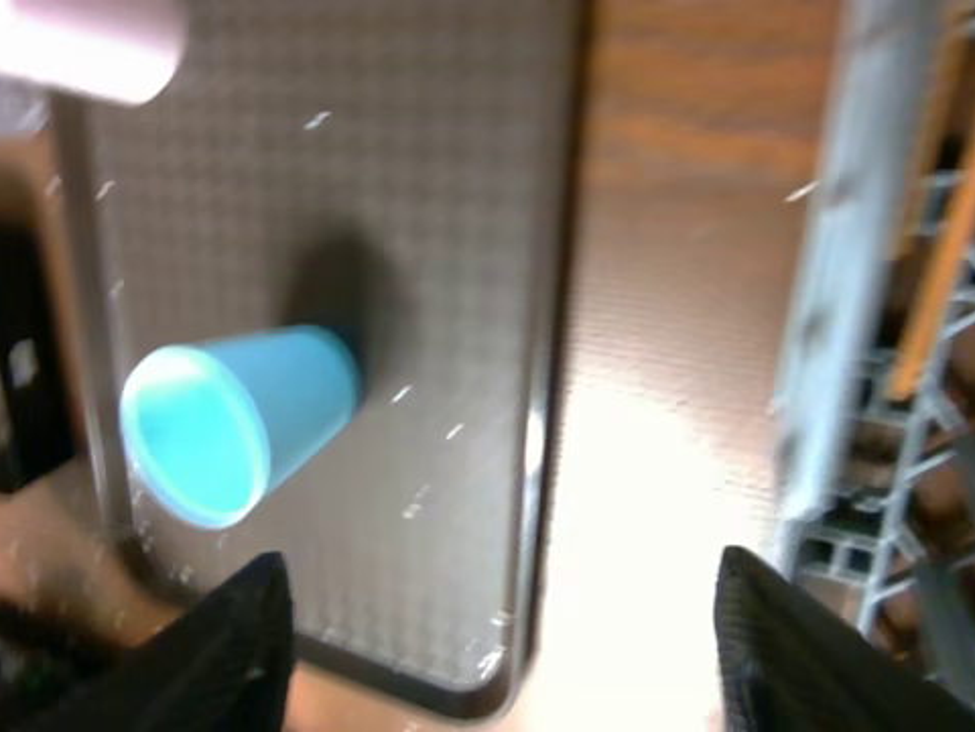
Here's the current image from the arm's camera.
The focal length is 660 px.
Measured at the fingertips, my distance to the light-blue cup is 26.6 centimeters.
